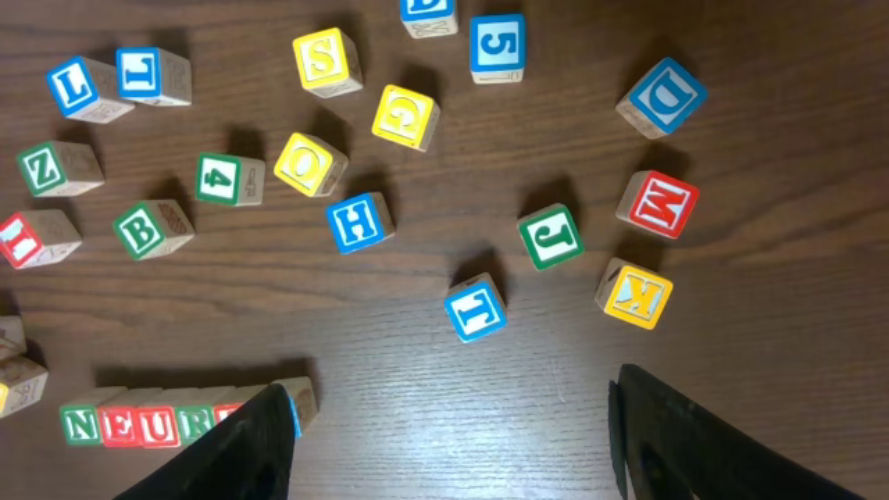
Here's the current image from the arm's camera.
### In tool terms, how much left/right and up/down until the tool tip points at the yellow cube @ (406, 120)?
0.021 metres left, 0.030 metres up

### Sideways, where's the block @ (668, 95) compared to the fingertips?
0.122 metres right

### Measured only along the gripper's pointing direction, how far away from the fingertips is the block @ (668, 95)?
roughly 0.182 metres

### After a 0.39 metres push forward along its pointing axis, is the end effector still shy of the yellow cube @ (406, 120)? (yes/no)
no

